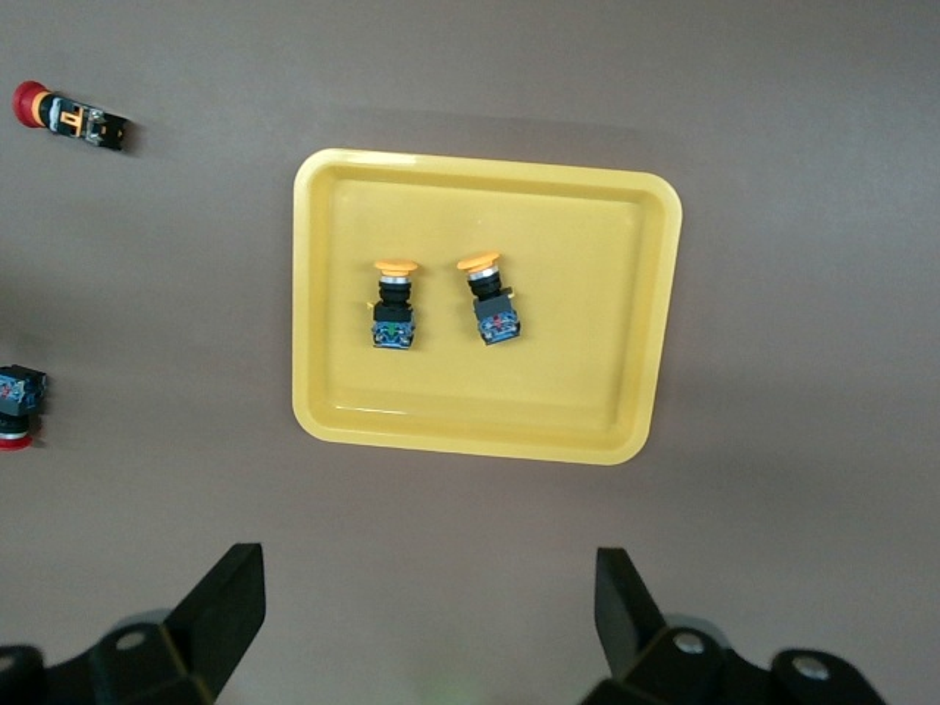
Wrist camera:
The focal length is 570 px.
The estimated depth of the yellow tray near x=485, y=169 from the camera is 0.478 m.
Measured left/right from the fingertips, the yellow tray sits 0.024 m to the right.
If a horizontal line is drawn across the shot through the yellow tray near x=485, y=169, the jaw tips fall below it.
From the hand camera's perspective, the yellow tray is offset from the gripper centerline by 0.178 m up.
